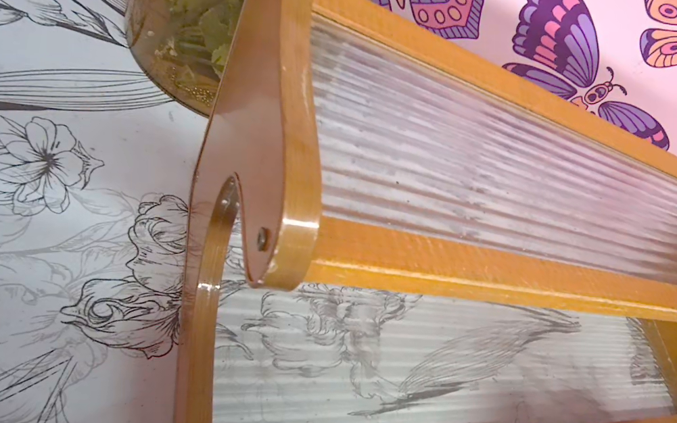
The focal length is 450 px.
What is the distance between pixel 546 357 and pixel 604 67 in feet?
1.298

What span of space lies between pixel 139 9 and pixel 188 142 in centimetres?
8.7

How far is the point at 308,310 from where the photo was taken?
1.009 feet

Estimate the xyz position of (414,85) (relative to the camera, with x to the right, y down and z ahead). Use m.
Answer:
(0.039, -0.056, 0.223)

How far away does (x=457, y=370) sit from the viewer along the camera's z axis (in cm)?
32.5

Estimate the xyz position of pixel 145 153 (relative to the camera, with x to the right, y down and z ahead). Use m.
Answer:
(-0.118, -0.033, 0.330)

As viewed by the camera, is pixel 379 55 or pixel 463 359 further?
pixel 463 359

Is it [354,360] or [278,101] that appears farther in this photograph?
[354,360]

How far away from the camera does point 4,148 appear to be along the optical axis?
297 millimetres

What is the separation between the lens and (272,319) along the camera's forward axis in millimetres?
295

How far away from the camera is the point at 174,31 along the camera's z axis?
34.6cm

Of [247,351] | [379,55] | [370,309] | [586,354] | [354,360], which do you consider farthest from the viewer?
[586,354]

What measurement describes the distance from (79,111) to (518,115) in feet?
0.883

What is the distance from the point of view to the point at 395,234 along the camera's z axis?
0.153m

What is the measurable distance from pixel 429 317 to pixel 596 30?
420mm

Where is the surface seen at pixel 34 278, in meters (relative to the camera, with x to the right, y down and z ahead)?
(-0.146, 0.034, 0.263)

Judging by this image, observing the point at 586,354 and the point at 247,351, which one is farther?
the point at 586,354

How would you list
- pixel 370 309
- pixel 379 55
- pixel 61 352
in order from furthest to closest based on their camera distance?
pixel 370 309 > pixel 61 352 > pixel 379 55

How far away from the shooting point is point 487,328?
0.360 meters

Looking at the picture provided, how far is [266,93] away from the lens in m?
0.151

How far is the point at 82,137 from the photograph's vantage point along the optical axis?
1.048 feet

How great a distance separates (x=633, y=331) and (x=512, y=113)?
346 millimetres

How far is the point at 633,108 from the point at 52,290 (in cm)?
68.7
